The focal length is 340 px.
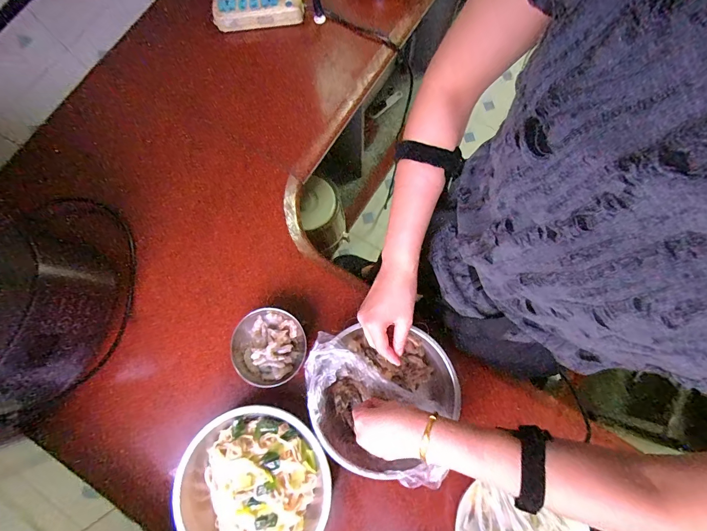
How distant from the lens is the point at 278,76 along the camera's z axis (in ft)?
2.291

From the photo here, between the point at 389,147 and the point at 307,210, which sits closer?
the point at 307,210

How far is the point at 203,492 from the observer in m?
0.509

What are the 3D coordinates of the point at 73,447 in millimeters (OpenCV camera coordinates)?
(-441, 286, 538)

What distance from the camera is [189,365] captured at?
22.40 inches

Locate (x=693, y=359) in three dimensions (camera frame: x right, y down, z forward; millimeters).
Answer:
(178, 49, 179)

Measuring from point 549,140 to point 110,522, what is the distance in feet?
2.336

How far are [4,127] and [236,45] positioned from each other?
16.69 inches

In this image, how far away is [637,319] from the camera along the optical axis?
19.4 centimetres

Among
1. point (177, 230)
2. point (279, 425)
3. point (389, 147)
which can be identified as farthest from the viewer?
point (389, 147)

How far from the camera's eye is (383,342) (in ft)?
1.412

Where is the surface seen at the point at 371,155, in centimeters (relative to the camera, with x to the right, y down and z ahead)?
(7.1, -44.3, 138.1)

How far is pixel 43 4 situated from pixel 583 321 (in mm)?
843

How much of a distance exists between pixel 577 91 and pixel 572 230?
80 millimetres

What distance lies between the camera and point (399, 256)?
1.374ft

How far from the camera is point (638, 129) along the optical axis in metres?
0.173

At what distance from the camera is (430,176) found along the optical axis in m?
0.396

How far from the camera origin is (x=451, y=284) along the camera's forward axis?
1.433 ft

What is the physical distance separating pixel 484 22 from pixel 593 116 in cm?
16.3

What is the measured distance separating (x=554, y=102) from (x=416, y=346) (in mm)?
376

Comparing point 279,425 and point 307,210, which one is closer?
point 279,425

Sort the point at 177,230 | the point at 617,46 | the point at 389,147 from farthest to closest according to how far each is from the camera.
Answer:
the point at 389,147 > the point at 177,230 > the point at 617,46

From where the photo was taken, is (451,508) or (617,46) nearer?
(617,46)
